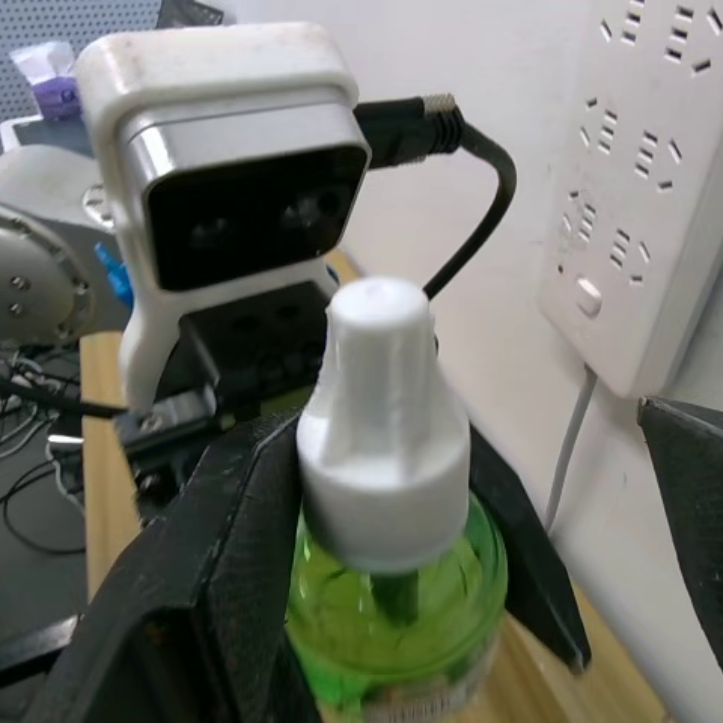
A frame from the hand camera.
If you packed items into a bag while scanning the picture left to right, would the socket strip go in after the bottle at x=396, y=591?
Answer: Yes
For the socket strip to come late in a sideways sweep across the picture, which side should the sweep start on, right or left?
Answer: Left
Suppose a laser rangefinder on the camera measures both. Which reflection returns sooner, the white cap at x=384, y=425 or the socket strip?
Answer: The white cap
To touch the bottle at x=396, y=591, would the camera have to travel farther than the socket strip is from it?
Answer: No
